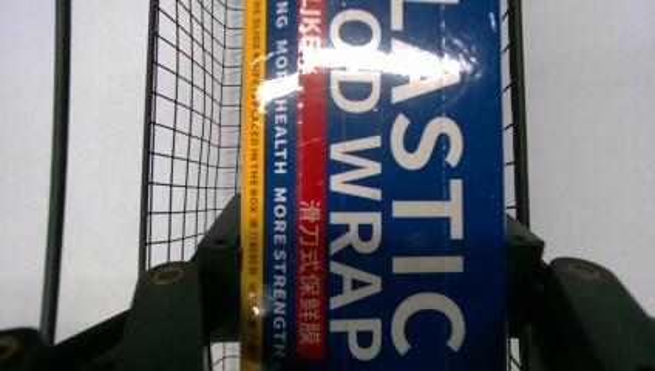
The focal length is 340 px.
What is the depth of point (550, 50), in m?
0.181
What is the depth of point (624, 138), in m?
0.172
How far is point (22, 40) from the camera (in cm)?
26.0
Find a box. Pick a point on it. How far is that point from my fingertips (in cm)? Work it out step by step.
Where the fingertips would meet: at (353, 205), depth ≈ 11.2 cm
Box: at (374, 220), depth ≈ 5.7 cm
Ahead = object depth - fingertip depth = 5.7 - 11.2 = -5.5 cm
Right of the fingertips ≈ -0.1 cm
Down from the fingertips ≈ -0.1 cm
Total distance = sqrt(ahead^2 + right^2 + down^2) = sqrt((-5.5)^2 + (-0.1)^2 + (-0.1)^2) = 5.5 cm
